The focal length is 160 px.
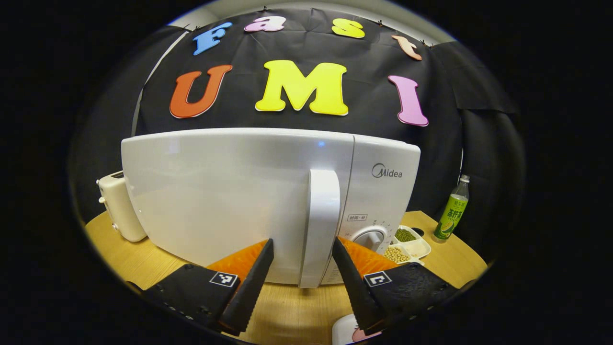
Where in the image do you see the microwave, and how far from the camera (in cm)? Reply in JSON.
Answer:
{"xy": [268, 201], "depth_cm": 12.3}

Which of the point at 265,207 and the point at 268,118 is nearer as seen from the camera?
the point at 265,207

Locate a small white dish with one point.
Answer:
(345, 330)

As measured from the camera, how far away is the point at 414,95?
465 mm

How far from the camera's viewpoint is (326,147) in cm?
11.1

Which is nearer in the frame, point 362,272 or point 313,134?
point 362,272

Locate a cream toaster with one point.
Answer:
[119, 205]

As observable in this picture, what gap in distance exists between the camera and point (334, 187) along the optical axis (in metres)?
0.10

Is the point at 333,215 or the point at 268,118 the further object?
the point at 268,118

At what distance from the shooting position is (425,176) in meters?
0.51

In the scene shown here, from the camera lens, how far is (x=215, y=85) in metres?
0.45

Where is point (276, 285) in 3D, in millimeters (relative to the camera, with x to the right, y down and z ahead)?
(-42, 183, 164)

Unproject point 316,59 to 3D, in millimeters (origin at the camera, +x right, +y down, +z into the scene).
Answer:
(50, -545, 459)

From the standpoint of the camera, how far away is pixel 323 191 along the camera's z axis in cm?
10.1

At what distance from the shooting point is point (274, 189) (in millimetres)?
121

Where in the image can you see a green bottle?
[452, 210]

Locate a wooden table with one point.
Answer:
(297, 311)

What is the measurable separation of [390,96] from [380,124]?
0.16m

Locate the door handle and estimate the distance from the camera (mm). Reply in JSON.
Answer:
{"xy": [322, 225], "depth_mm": 103}

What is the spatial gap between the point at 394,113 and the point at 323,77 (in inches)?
12.75

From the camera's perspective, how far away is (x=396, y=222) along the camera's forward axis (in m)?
0.13

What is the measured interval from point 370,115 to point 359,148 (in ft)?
1.63

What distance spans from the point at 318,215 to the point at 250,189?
0.06 meters
